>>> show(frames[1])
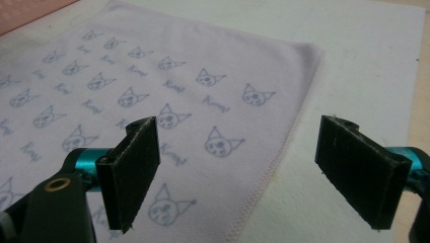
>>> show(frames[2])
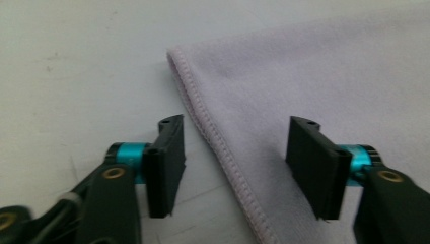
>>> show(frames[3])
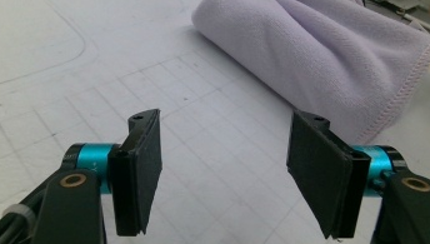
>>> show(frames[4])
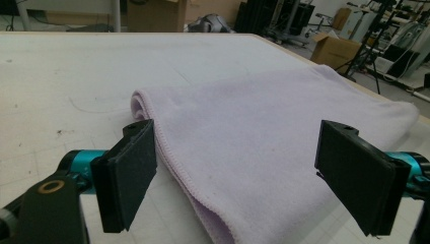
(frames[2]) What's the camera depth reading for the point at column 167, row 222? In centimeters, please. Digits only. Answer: 9.2
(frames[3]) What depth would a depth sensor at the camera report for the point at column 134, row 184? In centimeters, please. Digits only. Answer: 7.1
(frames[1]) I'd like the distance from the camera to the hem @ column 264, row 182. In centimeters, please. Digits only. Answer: 14.9
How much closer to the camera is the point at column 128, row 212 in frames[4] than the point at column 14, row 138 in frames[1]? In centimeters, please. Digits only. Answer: 12.9
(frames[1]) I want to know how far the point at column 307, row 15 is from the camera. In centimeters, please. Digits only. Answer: 29.2
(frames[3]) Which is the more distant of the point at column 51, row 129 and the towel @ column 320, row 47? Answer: towel @ column 320, row 47
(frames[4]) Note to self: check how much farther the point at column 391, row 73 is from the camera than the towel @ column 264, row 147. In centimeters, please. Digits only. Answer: 256.1
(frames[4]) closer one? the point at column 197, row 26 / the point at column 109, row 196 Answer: point at column 109, row 196
